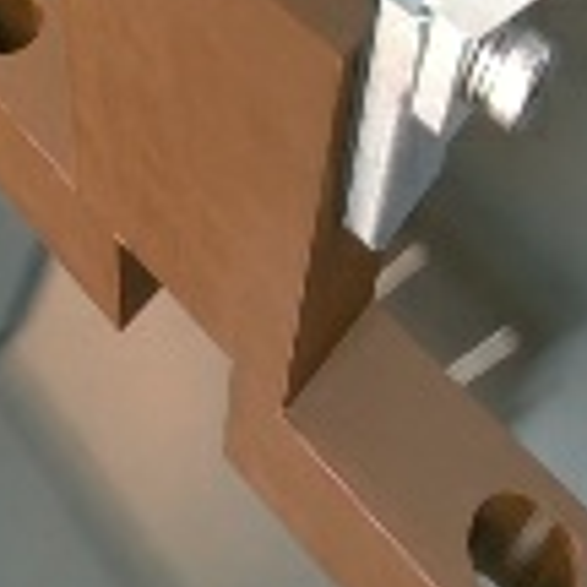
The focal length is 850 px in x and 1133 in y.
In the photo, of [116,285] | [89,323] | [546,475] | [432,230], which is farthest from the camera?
[89,323]

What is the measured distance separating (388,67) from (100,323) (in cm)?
41.1

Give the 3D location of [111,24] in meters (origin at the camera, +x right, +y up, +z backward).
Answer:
(-0.036, 0.040, -0.163)

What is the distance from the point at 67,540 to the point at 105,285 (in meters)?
0.32

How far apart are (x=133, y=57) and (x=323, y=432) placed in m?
0.07

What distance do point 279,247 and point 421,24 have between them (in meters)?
0.05

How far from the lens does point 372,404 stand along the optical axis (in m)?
0.20

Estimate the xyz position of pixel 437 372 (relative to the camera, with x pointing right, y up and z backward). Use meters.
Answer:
(0.033, -0.013, -0.204)

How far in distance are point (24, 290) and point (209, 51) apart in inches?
16.78

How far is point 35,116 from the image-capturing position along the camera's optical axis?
0.22 meters

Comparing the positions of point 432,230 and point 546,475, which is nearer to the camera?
point 546,475

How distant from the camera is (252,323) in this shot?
0.582 ft

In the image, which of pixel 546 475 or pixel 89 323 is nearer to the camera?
pixel 546 475

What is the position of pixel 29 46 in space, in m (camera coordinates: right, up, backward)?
(-0.076, 0.053, -0.234)

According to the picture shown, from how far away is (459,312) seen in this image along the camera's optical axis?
1.364ft

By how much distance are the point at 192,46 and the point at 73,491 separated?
0.41 meters

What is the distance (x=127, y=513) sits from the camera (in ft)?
1.66

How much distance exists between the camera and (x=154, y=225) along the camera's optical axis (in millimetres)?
187

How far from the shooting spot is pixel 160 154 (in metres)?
0.17

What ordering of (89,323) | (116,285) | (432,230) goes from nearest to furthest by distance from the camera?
1. (116,285)
2. (432,230)
3. (89,323)

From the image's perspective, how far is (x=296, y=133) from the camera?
0.14 m

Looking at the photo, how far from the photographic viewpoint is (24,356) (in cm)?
54.1
